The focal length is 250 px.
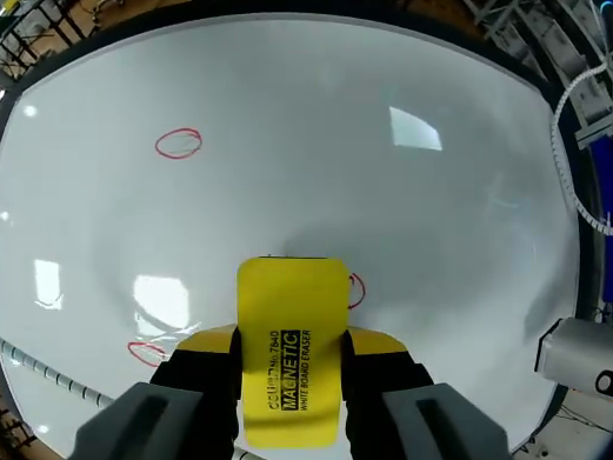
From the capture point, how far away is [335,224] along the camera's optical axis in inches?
6.37

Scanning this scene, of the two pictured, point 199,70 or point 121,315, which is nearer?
point 121,315

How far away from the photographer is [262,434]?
0.273 feet

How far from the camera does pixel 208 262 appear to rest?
0.498 feet

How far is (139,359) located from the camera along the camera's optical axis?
0.454 feet

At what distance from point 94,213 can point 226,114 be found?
0.441ft

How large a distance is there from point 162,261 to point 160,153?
0.263 ft

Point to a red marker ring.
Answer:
(357,292)

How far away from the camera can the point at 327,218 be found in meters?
0.162

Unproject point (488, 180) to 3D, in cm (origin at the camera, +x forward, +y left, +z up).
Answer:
(17.9, -16.8, 4.3)

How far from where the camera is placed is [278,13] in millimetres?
178

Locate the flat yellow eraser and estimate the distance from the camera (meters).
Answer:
[288,322], 0.093 meters

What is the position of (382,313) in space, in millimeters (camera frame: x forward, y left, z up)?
(159, -53, -58)

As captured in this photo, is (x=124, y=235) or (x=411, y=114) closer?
(x=124, y=235)

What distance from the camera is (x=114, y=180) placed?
0.150 metres

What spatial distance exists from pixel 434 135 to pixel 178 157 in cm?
20.3

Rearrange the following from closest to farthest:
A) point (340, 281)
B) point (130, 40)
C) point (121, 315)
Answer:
point (340, 281)
point (121, 315)
point (130, 40)

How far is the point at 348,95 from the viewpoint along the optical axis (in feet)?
0.568
